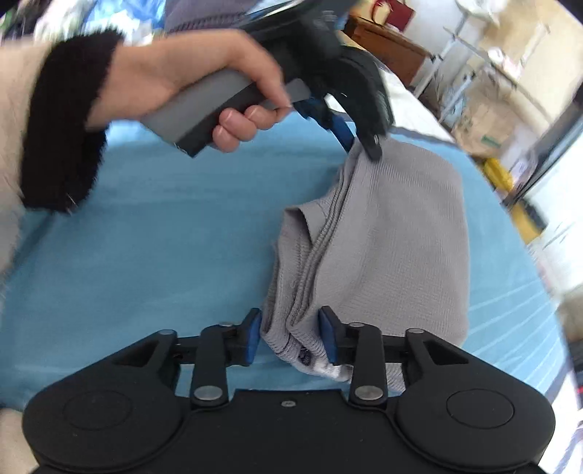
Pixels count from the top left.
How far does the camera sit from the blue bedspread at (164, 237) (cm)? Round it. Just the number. 20
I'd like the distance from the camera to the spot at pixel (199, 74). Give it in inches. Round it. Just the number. 5
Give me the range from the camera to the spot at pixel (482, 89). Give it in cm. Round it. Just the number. 117
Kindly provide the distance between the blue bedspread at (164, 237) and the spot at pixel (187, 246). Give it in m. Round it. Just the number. 0.02
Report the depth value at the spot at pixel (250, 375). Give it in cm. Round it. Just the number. 17
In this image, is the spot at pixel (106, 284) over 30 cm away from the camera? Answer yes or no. no
